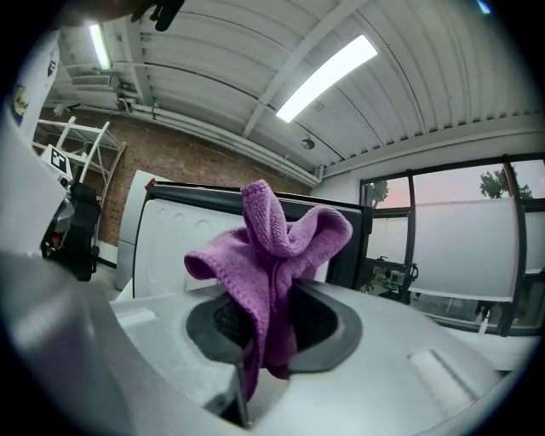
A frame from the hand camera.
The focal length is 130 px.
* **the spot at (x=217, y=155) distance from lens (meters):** 1.90
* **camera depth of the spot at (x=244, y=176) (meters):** 2.13
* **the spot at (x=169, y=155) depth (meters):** 1.53
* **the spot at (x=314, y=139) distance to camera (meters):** 1.78
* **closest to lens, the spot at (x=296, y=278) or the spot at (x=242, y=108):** spot at (x=296, y=278)
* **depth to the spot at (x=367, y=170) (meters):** 1.76
